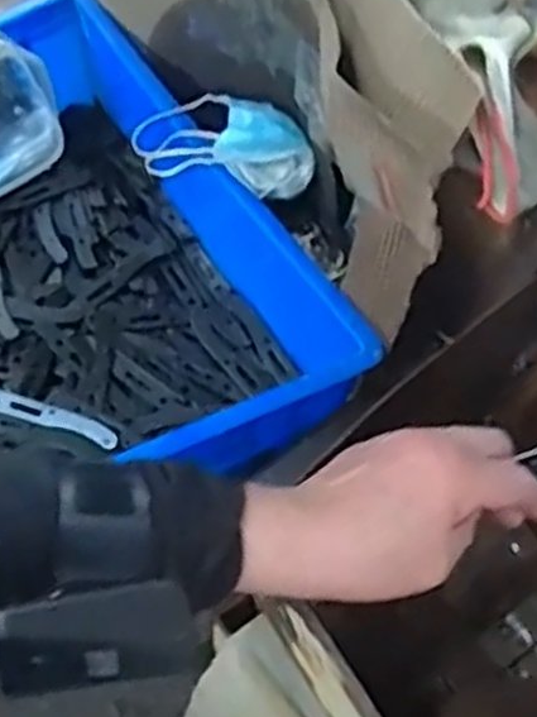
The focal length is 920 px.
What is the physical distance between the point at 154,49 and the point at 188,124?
0.254 feet

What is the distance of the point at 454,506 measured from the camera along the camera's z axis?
1.276 feet

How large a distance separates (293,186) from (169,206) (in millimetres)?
137

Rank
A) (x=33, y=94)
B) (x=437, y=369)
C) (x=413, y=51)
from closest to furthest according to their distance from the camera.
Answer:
(x=413, y=51) → (x=437, y=369) → (x=33, y=94)

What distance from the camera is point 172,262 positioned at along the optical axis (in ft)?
2.485

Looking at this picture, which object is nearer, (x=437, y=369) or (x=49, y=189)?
(x=437, y=369)

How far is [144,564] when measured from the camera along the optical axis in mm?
344

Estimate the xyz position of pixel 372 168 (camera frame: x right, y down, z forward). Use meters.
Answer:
(0.058, -0.107, 0.537)

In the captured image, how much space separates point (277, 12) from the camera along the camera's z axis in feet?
1.982

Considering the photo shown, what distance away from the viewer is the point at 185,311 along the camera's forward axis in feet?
2.429

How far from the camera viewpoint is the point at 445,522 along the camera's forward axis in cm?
38.7

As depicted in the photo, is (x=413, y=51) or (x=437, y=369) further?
(x=437, y=369)

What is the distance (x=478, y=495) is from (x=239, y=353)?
345mm

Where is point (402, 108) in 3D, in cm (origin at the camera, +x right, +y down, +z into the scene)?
(6.8, -12.8, 49.2)

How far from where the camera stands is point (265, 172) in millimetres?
674

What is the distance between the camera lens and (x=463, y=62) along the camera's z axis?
47.7 cm

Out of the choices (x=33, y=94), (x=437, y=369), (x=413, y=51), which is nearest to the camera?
(x=413, y=51)

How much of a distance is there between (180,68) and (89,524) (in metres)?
0.463

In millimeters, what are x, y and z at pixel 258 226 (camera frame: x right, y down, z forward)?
(-8, -97, 695)

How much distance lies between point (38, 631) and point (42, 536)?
0.036 m

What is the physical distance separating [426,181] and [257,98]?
214 millimetres

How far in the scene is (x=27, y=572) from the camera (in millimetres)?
328
